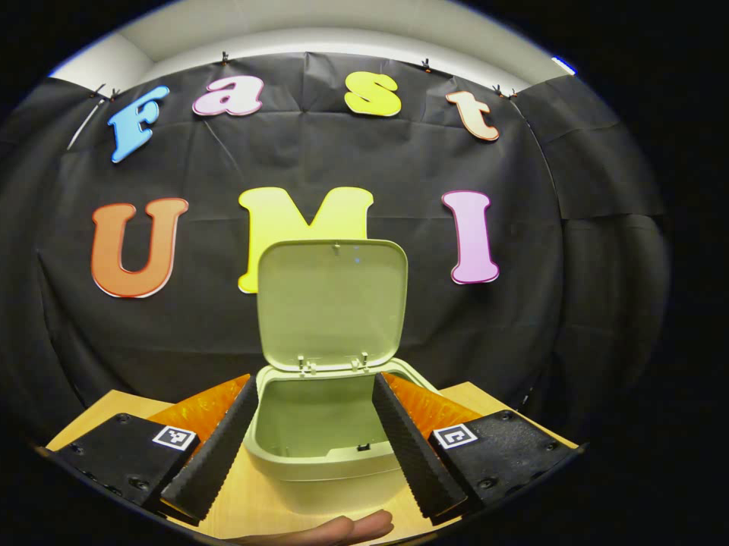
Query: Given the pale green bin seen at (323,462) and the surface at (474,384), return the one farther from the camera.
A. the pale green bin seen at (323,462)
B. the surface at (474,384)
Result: B.
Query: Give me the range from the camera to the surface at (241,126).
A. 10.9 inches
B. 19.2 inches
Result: B.
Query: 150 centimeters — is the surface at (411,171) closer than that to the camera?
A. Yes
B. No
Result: A.
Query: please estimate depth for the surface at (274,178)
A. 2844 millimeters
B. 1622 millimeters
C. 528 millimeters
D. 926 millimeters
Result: C.
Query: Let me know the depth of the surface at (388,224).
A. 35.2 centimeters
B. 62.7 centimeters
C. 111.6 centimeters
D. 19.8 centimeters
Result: B.
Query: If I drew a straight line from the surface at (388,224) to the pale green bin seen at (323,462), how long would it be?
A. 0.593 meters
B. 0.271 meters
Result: A.
